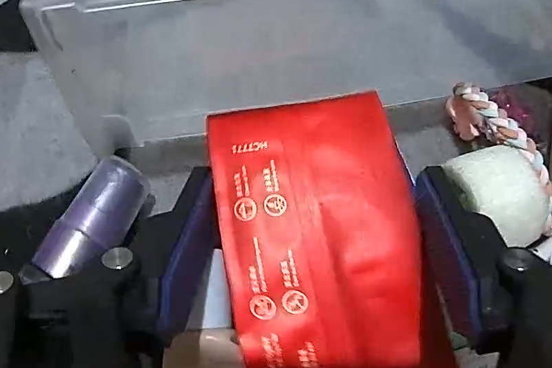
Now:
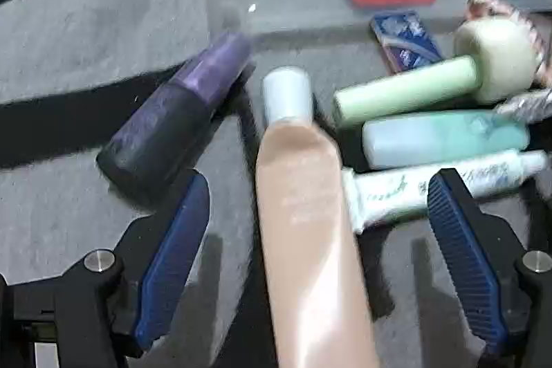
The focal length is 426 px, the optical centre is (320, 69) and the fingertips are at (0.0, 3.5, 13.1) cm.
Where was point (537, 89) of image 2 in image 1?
[543, 241]
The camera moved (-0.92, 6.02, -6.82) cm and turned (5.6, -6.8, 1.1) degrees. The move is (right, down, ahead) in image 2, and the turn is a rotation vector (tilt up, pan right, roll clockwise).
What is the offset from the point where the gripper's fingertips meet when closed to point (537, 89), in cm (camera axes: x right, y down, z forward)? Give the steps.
Same point in image 1: (543, 241)
Lens distortion: too large to triangulate
Depth by eye ≈ 17.9 cm
Right of the camera ≈ 10.1 cm
Down from the camera ≈ 1.0 cm
From the fingertips = (right, down, depth) − fingertips = (10.1, 1.0, 17.9) − (0.0, 3.5, 13.1) = (10.1, -2.5, 4.8) cm
Would the fingertips close on that exact spot? no
